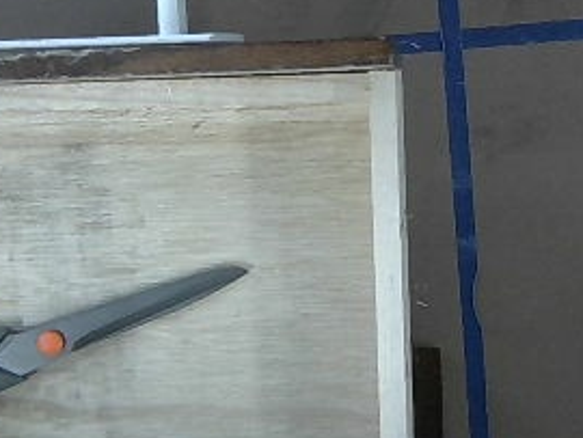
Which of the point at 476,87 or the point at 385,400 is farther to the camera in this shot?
the point at 476,87

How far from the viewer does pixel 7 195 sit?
41.1 centimetres

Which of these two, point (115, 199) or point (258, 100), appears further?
point (115, 199)

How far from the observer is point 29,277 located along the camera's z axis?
414 mm

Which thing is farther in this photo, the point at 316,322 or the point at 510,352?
the point at 510,352

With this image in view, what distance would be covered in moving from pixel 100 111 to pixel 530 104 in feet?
0.72

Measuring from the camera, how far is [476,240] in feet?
1.68

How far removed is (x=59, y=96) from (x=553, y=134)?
25.3 cm

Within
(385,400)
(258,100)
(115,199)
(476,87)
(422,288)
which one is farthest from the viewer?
(422,288)

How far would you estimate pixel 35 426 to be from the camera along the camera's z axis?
0.42 metres

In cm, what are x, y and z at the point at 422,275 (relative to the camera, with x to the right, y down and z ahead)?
(6.8, 2.9, 52.0)

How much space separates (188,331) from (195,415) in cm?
3.4

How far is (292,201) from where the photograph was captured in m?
0.39

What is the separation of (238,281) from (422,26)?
16.9 cm

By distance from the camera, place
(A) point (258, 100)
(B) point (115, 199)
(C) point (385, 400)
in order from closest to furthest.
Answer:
(A) point (258, 100) → (C) point (385, 400) → (B) point (115, 199)

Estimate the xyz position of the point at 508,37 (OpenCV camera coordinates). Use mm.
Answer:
(107, -89, 480)

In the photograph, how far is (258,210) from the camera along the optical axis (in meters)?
0.40

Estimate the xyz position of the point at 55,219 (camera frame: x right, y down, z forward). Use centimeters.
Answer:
(-9.1, -0.1, 40.9)

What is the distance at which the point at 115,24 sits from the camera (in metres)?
0.51

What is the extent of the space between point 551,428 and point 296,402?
19.0 centimetres

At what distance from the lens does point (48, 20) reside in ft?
1.69

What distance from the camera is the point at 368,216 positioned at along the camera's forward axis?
1.275 ft

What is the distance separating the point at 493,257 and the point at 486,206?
28mm
